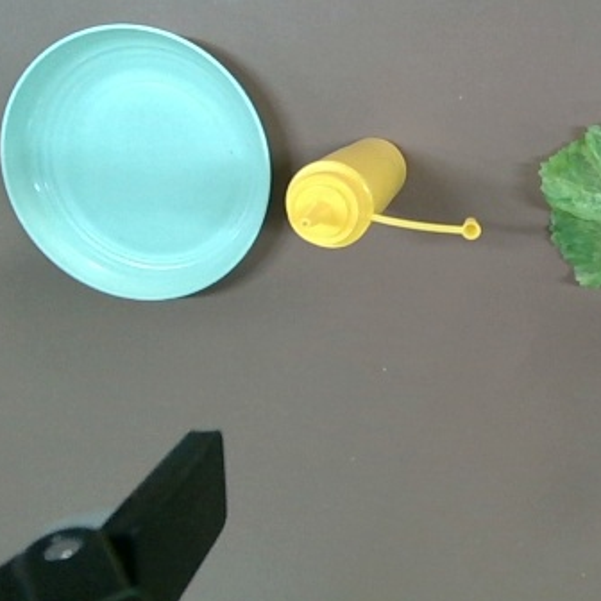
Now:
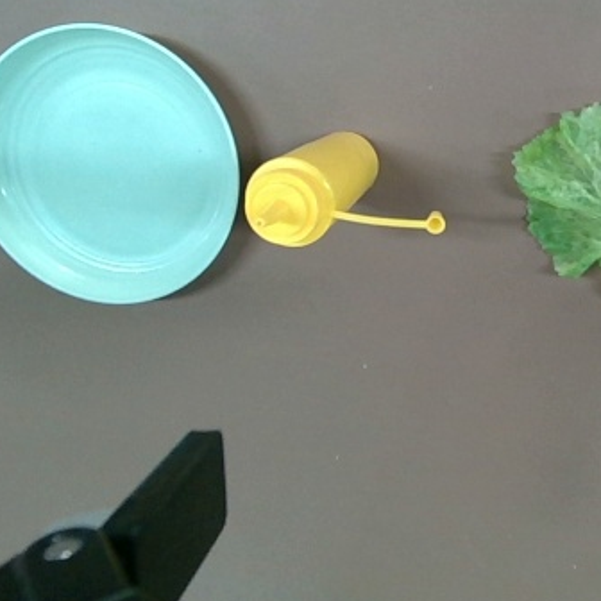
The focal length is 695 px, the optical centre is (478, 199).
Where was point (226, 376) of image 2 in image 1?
[246, 375]
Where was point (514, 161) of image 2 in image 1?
[540, 172]
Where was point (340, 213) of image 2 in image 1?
[377, 216]
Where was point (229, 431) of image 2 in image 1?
[241, 431]
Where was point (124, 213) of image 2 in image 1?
[154, 211]
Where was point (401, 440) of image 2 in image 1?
[417, 444]
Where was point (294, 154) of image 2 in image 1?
[333, 158]
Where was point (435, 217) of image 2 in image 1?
[470, 223]
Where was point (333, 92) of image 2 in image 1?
[365, 99]
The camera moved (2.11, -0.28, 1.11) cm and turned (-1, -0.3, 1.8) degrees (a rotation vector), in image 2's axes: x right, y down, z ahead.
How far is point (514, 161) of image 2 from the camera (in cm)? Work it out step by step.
Same point in image 1: (540, 172)
Lens distortion: small
Without the rotation = (540, 172) rotated by (1, 0.3, -1.8) degrees = (543, 158)
Parallax in x = 543 − 514 = 29 px
Pixels from centre = 543 − 478 = 65 px
Depth = (focal length × move right − pixels from centre × move ahead) / parallax = (695 × 2.11 − 65 × 1.11) / 29 = (1466.45 − 72.15) / 29 = 1394.3 / 29 = 48.1 cm
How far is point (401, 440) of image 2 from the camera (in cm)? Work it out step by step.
Same point in image 1: (417, 444)
Lens distortion: small
Without the rotation = (417, 444) rotated by (1, 0.3, -1.8) degrees = (429, 432)
Parallax in x = 429 − 401 = 28 px
Pixels from centre = 429 − 478 = -49 px
Depth = (focal length × move right − pixels from centre × move ahead) / parallax = (695 × 2.11 − (-49) × 1.11) / 28 = (1466.45 − (-54.39)) / 28 = 1520.84 / 28 = 54.3 cm
